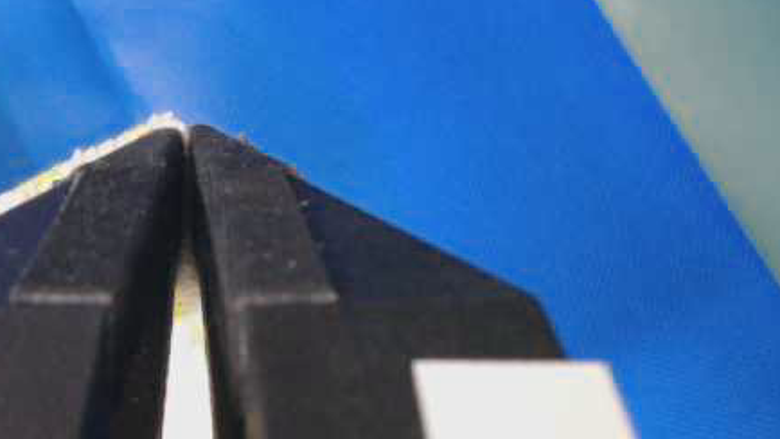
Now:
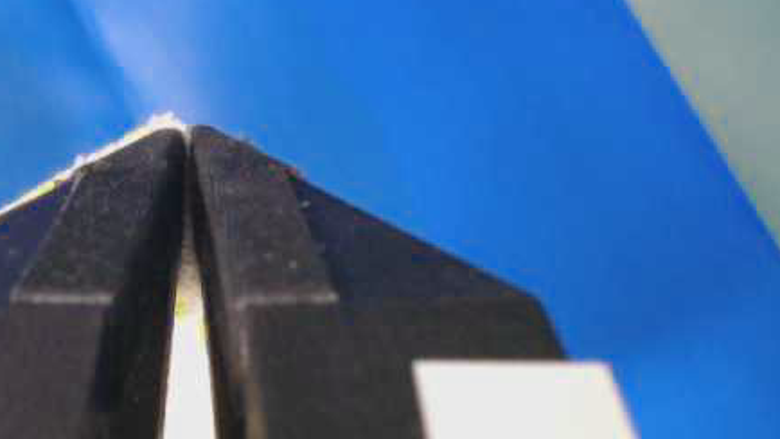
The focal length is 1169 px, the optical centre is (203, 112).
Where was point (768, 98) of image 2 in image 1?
[739, 105]
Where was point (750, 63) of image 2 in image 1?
[722, 74]
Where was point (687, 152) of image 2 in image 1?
[666, 161]
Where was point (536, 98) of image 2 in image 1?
[522, 110]
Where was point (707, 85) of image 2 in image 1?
[682, 96]
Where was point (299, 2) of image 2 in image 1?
[297, 22]
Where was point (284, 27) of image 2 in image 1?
[283, 45]
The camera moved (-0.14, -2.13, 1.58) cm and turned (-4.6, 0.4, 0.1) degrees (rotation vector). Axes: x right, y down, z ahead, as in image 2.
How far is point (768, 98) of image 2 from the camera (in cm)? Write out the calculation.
Same point in image 1: (739, 105)
Lens distortion: small
With the camera's turn undone = (739, 105) rotated by (4.6, -0.4, -0.1) degrees = (731, 10)
Disparity in y = 10 - 98 = -88 px
Pixels from centre = 10 - 112 = -102 px
Depth = (focal length * move down - pixels from centre * move ahead) / disparity = (1169 * (-2.13) - (-102) * 1.58) / (-88) = (-2489.97 - (-161.16)) / (-88) = -2328.81 / (-88) = 26.5 cm
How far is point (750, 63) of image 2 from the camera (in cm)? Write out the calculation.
Same point in image 1: (722, 74)
Lens distortion: small
With the camera's turn undone = (722, 74) rotated by (4.6, -0.4, -0.1) degrees = (715, -21)
Disparity in y = -21 - 63 = -84 px
Pixels from centre = -21 - 112 = -133 px
Depth = (focal length * move down - pixels from centre * move ahead) / disparity = (1169 * (-2.13) - (-133) * 1.58) / (-84) = (-2489.97 - (-210.14)) / (-84) = -2279.83 / (-84) = 27.1 cm
